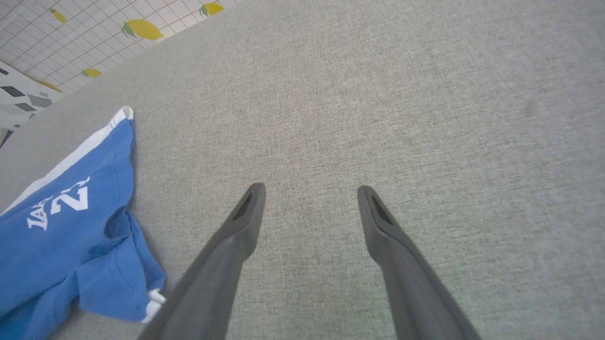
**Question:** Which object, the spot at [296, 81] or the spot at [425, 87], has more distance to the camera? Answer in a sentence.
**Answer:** Depth comparison of the spot at [296, 81] and the spot at [425, 87]: the farther is the spot at [296, 81].

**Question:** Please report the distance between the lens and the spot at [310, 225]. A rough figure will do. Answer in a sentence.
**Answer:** The estimated depth of the spot at [310, 225] from the camera is 0.13m.

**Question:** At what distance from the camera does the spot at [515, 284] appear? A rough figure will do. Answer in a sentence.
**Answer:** The depth of the spot at [515, 284] is 0.10m.

